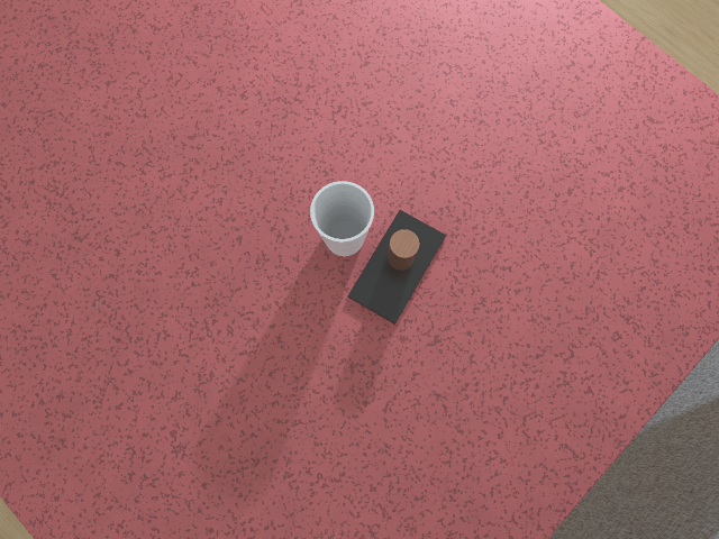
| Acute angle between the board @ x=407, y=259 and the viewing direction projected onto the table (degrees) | 31 |
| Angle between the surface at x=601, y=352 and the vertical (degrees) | 90 |
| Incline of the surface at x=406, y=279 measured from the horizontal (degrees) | 0 |
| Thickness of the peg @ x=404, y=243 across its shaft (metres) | 0.033 |
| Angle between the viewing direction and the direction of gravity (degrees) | 13 |
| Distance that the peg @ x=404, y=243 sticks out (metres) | 0.059 |
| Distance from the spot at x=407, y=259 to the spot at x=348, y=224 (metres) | 0.103 |
